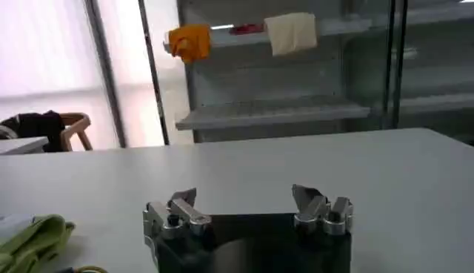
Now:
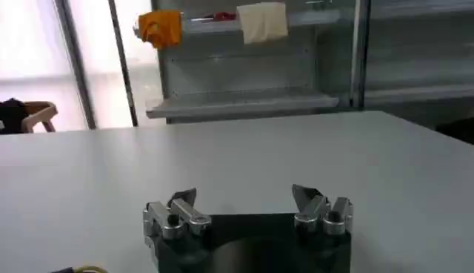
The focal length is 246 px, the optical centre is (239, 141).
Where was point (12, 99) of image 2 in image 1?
[50, 111]
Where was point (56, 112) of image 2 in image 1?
[89, 123]
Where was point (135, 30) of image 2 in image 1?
[165, 44]
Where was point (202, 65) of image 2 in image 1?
[228, 76]
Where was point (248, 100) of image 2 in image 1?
[276, 111]
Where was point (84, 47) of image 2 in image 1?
[115, 60]
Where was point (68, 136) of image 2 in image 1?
[109, 155]
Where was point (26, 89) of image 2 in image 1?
[62, 101]
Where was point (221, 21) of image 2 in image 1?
[249, 33]
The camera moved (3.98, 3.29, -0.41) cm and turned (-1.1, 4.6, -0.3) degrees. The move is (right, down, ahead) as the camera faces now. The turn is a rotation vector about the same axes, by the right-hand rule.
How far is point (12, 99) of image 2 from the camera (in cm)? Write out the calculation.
Match in image 1: (50, 111)
Lens distortion: small
Corrected for the turn = (50, 111) rotated by (1.1, -4.6, 0.3) degrees = (16, 103)
Parallax in x = 16 - 12 = 4 px, too small to triangulate
Depth by eye ≈ 163.0 cm
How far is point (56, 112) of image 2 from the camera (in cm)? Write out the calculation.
Match in image 1: (89, 123)
Lens distortion: small
Corrected for the turn = (89, 123) rotated by (1.1, -4.6, 0.3) degrees = (60, 116)
Parallax in x = 60 - 56 = 4 px, too small to triangulate
Depth by eye ≈ 156.6 cm
